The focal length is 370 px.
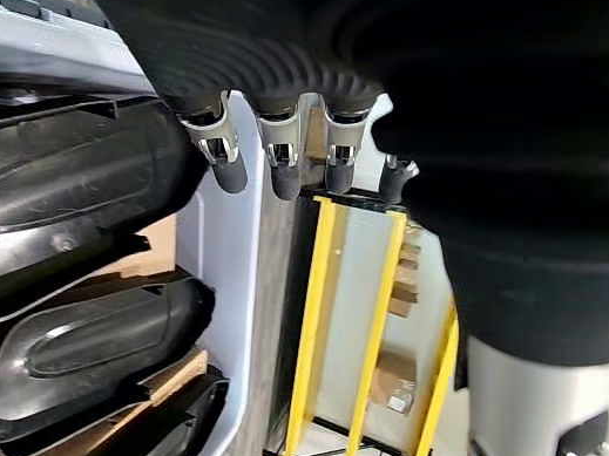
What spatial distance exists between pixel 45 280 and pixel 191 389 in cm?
22.6

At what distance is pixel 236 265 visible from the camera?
48.1 centimetres

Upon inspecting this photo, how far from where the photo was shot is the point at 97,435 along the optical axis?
0.332m

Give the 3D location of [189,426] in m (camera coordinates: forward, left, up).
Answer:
(0.413, 0.136, -0.234)

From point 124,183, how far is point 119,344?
0.157 metres

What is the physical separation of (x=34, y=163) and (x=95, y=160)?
0.162 ft

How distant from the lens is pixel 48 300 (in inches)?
11.42

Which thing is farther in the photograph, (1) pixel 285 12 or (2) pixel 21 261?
(2) pixel 21 261

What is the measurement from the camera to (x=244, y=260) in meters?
0.478

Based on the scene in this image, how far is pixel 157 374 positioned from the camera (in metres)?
0.402

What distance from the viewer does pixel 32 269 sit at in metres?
0.285

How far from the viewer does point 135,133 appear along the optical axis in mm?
353

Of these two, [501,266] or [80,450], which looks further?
[80,450]

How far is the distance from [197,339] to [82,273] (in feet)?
0.787

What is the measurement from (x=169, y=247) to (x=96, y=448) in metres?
0.209

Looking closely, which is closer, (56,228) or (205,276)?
(56,228)

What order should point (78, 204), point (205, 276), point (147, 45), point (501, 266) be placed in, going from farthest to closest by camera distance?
point (205, 276) → point (78, 204) → point (147, 45) → point (501, 266)

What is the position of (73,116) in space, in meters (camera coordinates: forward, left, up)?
(0.299, 0.180, 0.086)

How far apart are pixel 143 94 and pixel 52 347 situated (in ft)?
0.758

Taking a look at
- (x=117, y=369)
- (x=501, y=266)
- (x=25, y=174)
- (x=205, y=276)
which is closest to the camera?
(x=501, y=266)

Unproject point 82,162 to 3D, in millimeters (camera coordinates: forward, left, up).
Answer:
(311, 182, 53)

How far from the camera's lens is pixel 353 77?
0.283ft

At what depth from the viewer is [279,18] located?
0.220 feet
